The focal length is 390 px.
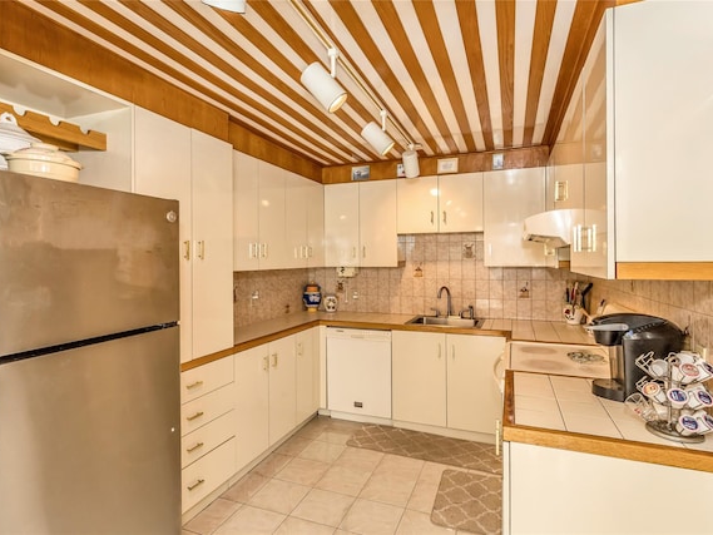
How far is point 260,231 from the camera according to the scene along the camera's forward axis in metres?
2.89

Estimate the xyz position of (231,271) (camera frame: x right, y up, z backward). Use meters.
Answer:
(-0.78, -0.02, -2.38)

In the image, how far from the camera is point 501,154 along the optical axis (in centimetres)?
324

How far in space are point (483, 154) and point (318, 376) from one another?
2.42m

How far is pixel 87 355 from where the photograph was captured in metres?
1.27

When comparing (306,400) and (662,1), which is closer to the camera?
(662,1)

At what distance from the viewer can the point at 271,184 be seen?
3033 millimetres

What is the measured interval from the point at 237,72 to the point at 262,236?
1.28 m

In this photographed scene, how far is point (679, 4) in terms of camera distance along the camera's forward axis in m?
1.07

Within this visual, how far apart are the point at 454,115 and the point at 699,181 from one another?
1628mm

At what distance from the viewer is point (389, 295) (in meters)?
3.82

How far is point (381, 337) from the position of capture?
10.8 feet

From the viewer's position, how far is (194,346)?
2.07m

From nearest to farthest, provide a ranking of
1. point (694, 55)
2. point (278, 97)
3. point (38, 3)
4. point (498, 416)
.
point (694, 55) → point (38, 3) → point (278, 97) → point (498, 416)

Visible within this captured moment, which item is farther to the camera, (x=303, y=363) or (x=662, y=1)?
(x=303, y=363)

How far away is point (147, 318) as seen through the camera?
59.4 inches

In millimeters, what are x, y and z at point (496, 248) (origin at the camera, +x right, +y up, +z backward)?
(1164, 155, -3213)

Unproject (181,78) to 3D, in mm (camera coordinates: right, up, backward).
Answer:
(-879, 947, -1921)

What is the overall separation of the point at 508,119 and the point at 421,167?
100 cm

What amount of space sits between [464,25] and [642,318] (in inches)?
51.6

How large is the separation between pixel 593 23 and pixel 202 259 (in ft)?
6.85

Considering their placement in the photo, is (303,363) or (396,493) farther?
(303,363)

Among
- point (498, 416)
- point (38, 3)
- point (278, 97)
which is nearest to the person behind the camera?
point (38, 3)
